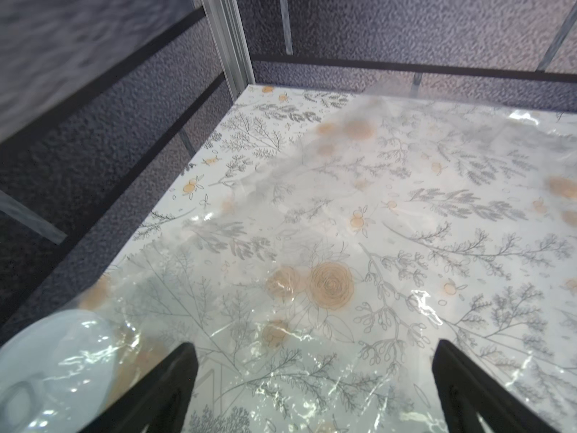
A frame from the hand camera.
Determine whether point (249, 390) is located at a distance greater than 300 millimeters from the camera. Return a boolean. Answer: false
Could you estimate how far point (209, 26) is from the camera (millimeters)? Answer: 375 millimeters
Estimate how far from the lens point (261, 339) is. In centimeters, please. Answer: 19.4 centimeters
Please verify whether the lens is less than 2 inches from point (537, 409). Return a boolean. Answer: false
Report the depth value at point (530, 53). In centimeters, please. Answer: 27.5 centimeters
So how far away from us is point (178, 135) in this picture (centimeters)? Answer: 35.2 centimeters
